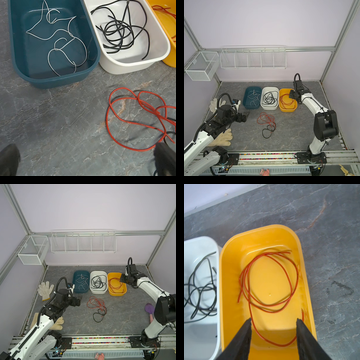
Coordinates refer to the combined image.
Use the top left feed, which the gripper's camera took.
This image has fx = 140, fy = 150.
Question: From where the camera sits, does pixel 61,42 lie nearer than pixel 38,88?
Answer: No.

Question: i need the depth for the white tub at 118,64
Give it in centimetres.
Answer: 26.5

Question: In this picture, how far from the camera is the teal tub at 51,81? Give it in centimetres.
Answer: 23.2

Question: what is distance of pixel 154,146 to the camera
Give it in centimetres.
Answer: 28.8

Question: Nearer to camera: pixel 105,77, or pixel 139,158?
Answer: pixel 139,158

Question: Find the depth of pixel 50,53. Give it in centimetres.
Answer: 31.9

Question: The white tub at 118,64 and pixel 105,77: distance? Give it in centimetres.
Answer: 6.6

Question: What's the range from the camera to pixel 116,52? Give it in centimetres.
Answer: 35.1

